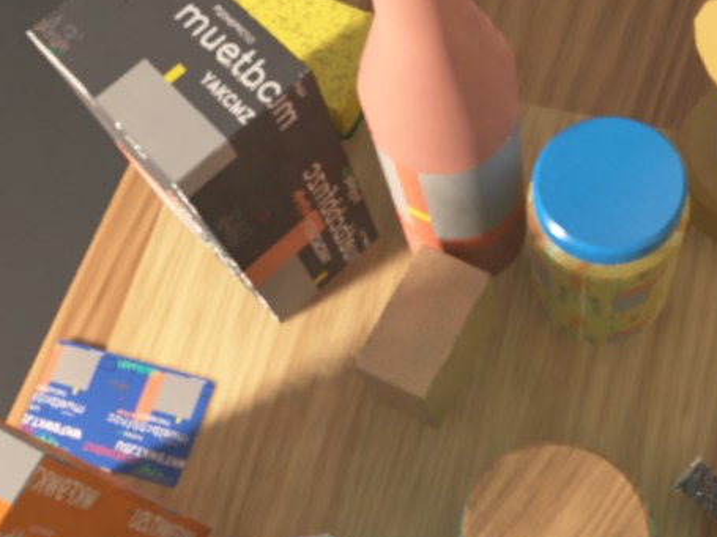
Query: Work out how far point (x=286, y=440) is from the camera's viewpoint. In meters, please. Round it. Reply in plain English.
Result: Around 0.49 metres.
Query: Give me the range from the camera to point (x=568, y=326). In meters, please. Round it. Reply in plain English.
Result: The depth is 0.47 metres.
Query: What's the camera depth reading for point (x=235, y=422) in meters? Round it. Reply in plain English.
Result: About 0.50 metres from the camera.
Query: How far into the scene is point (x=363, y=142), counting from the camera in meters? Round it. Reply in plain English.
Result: Depth: 0.55 metres.
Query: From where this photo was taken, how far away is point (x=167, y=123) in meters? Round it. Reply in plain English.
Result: Close to 0.39 metres.
